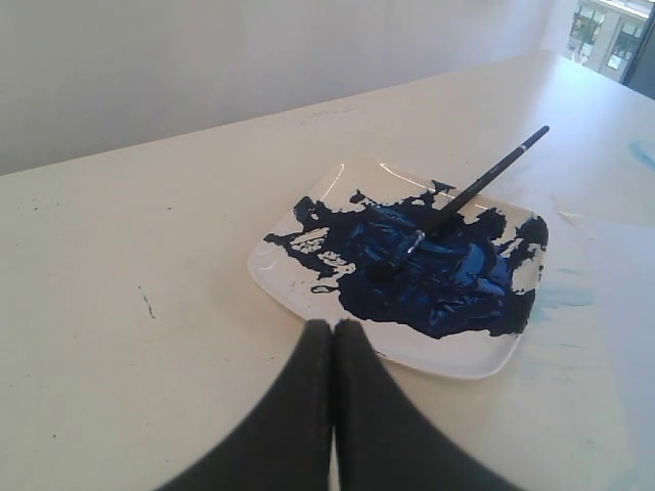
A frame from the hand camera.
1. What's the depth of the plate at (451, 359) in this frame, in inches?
approx. 15.3 inches
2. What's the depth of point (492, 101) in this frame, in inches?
approx. 30.0 inches
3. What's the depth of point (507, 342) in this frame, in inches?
approx. 15.8 inches
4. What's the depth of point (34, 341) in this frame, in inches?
approx. 15.4 inches
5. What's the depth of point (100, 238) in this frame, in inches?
approx. 19.0 inches
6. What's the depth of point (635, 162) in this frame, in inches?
approx. 25.2 inches
